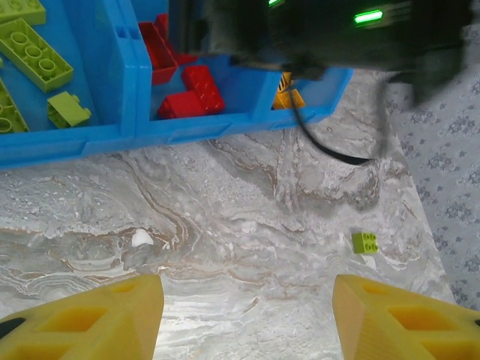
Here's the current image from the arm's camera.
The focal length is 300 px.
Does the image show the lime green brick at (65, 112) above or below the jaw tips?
In the image, the lime green brick at (65, 112) is above the jaw tips.
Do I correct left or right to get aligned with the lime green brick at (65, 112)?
Pretty sure it's left.
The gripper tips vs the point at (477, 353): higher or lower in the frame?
In the frame, the gripper tips appear higher than the point at (477, 353).
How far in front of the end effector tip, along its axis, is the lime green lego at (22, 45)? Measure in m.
0.228 m along the approach axis.
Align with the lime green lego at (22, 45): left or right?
The answer is left.
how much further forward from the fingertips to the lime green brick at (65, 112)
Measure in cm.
Around 19.6 cm forward.
